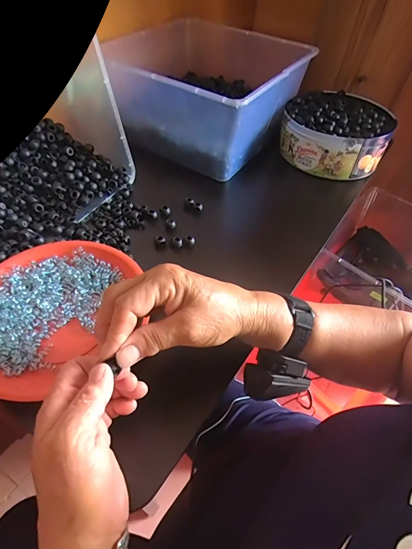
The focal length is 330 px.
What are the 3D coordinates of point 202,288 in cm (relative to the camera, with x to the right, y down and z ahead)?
(-0.3, 1.1, 25.9)

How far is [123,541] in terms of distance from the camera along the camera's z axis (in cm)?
20.2

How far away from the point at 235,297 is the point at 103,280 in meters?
0.190

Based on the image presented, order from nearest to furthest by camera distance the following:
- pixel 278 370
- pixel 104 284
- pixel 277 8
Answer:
pixel 278 370 < pixel 104 284 < pixel 277 8

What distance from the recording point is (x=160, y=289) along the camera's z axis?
24.9 cm

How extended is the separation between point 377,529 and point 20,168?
0.542 m

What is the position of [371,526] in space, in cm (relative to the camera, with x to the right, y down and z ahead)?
(8.0, 12.2, 15.8)

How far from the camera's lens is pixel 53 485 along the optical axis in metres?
0.185

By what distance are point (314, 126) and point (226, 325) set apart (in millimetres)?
441

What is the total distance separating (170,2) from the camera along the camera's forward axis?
618 millimetres

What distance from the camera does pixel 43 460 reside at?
18.9cm

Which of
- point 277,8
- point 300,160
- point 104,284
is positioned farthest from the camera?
point 277,8

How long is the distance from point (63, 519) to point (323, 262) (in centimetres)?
69.6

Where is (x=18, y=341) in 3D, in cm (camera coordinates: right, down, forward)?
(-19.6, 7.0, 34.0)

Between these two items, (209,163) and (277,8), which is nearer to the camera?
(209,163)

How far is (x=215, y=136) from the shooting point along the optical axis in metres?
0.497

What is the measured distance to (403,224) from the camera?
908 millimetres

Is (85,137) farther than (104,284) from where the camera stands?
Yes

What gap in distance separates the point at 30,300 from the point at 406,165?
44.18 inches

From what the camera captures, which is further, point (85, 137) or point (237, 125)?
point (85, 137)

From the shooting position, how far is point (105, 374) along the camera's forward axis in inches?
9.20

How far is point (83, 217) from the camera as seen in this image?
473mm

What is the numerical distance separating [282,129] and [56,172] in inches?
15.51
